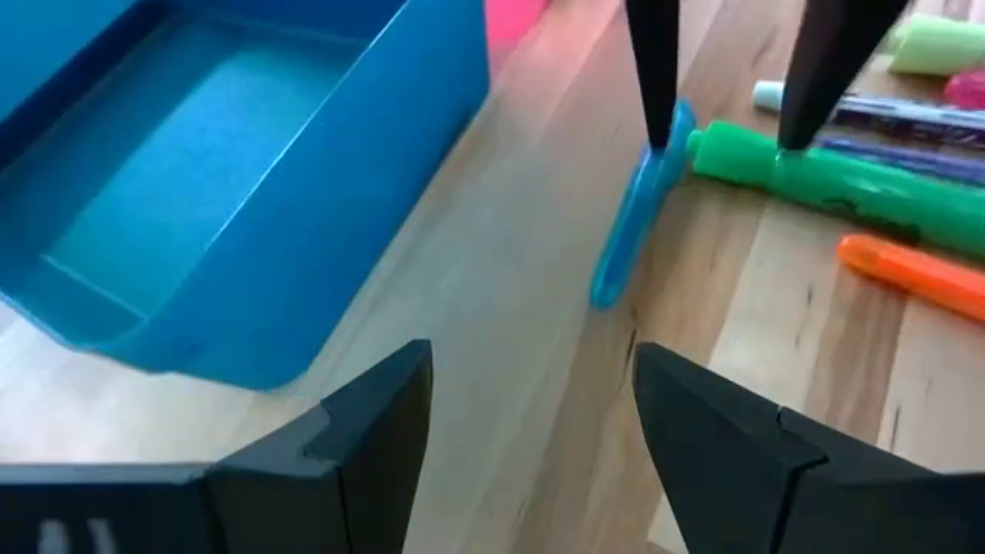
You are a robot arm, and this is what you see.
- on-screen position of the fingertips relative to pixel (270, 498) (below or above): above
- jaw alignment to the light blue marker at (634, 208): right 4cm and up 2cm
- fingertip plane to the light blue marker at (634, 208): 7cm
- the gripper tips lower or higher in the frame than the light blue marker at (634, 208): lower
